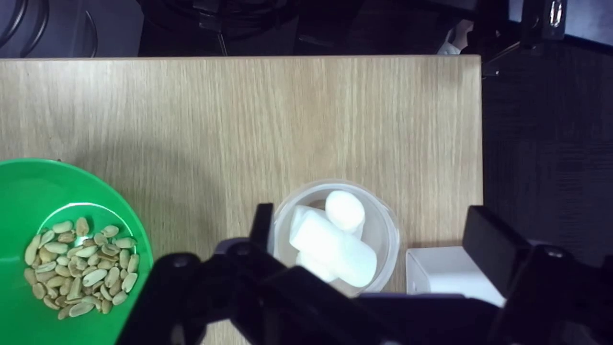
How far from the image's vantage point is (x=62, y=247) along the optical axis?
284 mm

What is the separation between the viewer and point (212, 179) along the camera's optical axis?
30.3cm

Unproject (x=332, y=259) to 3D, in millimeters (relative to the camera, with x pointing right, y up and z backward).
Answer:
(18, -59, -242)

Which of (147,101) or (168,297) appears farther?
(147,101)

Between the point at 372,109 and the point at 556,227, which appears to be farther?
the point at 556,227

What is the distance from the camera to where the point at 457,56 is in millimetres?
319

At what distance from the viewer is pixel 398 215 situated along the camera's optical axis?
31.8 centimetres

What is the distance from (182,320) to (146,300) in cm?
1.3

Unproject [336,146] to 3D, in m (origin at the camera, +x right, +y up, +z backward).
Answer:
(0.027, 0.025, -0.311)

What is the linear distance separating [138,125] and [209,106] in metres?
0.061

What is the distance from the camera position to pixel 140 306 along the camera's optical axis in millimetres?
88

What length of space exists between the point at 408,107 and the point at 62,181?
286 mm

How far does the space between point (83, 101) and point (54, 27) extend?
1.631ft

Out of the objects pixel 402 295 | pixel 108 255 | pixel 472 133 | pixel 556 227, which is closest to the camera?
pixel 402 295

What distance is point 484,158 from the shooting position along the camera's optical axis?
1126 millimetres

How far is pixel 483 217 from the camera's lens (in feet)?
0.477

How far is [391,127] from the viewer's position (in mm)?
315

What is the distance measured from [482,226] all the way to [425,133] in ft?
0.608

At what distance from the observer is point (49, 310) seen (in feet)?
0.923

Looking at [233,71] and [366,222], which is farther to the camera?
[233,71]

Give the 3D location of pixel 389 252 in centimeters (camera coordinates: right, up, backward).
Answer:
(5.9, -5.6, -25.0)

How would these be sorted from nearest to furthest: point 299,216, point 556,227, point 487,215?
point 487,215 → point 299,216 → point 556,227

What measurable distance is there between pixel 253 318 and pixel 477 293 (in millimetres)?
205
